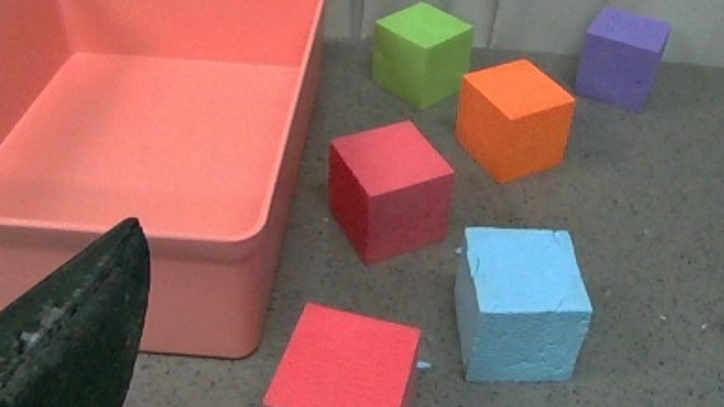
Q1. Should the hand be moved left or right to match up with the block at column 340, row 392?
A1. Left

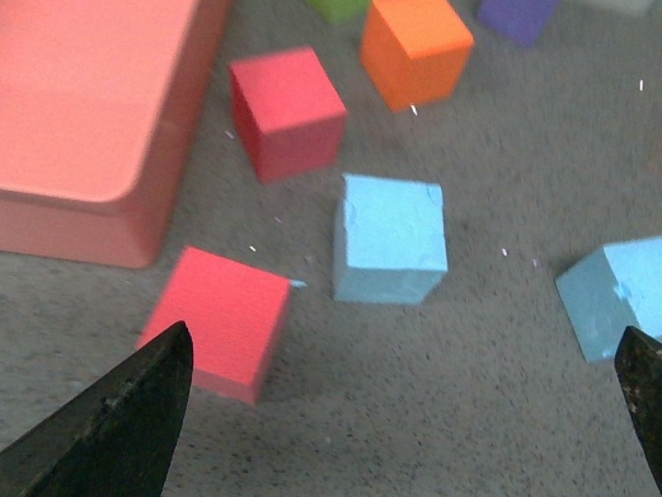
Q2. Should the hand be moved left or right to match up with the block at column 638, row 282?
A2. Right

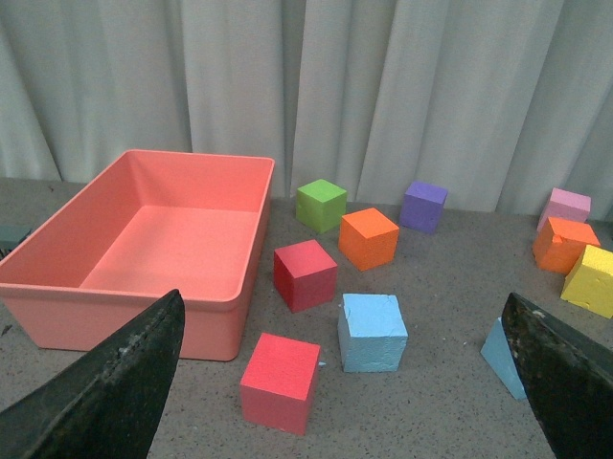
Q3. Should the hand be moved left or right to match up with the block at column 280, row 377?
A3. Left

